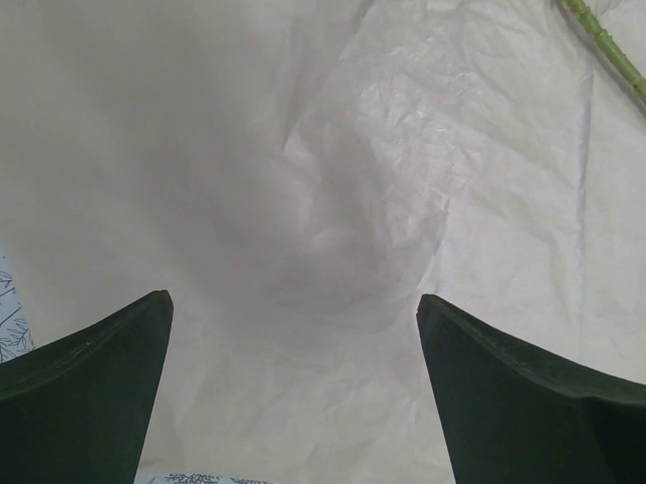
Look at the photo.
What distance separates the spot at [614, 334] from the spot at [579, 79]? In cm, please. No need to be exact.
The distance is about 12 cm.
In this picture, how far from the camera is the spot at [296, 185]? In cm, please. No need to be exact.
The spot at [296, 185] sits about 18 cm away.
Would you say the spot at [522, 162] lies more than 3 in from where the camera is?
Yes
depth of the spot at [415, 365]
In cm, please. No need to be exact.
20 cm.
